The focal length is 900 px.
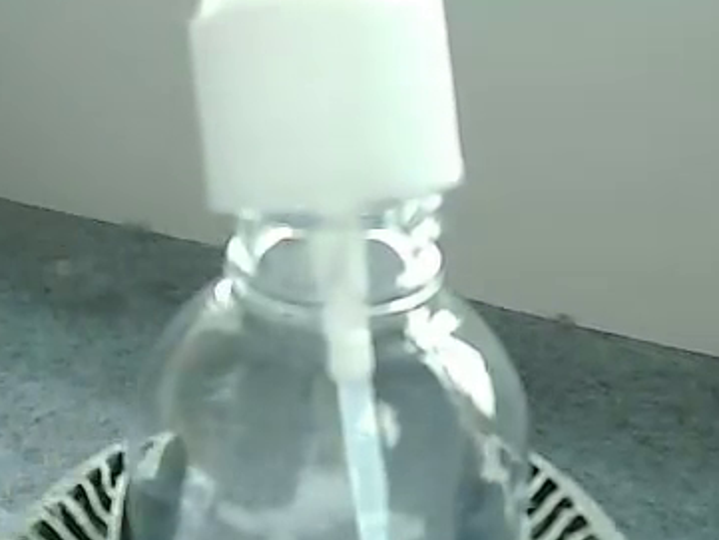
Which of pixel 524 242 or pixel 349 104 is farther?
pixel 524 242

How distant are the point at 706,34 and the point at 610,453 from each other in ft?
0.62

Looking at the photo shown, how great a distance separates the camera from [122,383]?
15.25 inches

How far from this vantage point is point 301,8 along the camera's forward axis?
2.87 inches

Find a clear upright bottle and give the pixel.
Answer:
[317,397]

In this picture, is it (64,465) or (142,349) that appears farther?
(142,349)

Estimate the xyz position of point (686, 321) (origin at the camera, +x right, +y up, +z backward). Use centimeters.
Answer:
(16.5, -2.6, -47.0)

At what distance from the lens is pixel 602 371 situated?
0.45 m

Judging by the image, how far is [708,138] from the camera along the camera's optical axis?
0.43 m

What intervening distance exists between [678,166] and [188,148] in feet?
0.84

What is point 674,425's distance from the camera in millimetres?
410

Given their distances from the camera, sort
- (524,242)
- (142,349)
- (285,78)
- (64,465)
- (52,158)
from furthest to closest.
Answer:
(52,158)
(524,242)
(142,349)
(64,465)
(285,78)

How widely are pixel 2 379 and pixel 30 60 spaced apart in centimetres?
21.5

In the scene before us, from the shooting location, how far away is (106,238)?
51.6 cm

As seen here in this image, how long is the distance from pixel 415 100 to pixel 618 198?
0.40 meters

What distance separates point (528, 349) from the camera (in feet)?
1.49

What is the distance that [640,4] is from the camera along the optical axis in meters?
0.42

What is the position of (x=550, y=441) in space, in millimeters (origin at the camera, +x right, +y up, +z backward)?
(81, -73, -388)
